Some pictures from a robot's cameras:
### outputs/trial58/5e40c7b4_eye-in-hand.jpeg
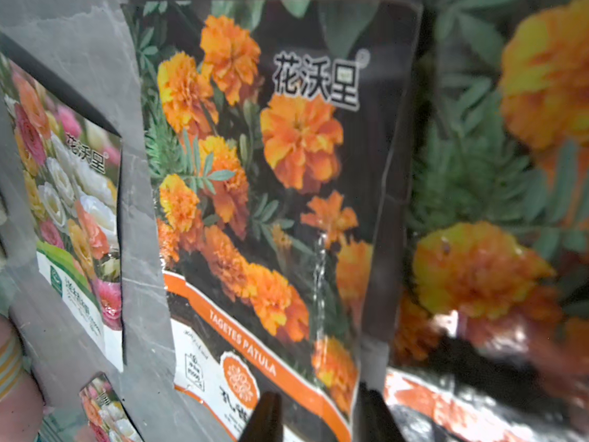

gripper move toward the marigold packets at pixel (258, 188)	Left 0.019 m; up 0.046 m; forward 0.038 m.
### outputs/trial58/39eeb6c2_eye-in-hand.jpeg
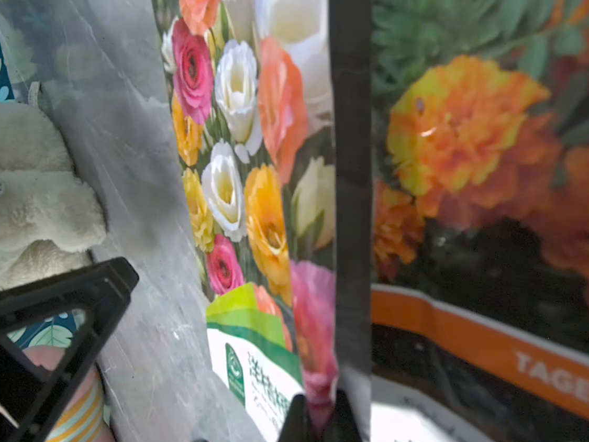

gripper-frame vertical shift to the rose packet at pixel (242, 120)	Up 0.063 m.
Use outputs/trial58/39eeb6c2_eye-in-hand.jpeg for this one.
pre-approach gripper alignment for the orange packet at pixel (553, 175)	Right 0.039 m; up 0.066 m.
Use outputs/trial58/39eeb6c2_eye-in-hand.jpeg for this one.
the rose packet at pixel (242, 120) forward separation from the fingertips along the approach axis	0.046 m.
